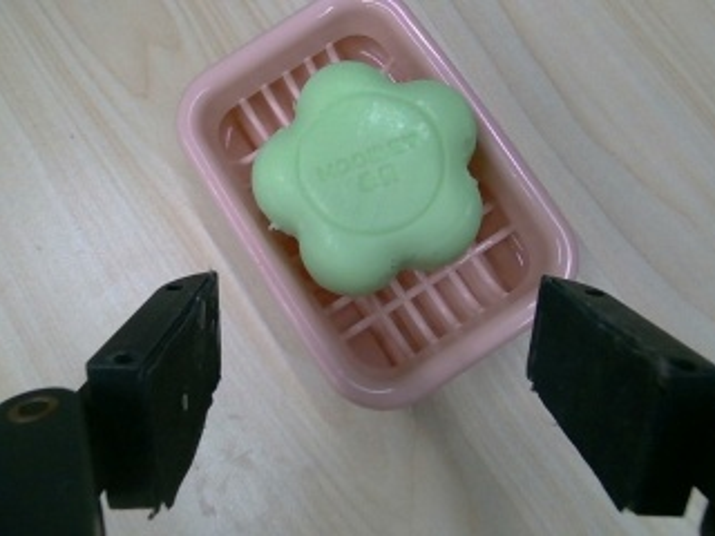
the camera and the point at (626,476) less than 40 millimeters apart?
No.
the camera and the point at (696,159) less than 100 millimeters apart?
No.
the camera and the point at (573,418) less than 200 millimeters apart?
Yes.
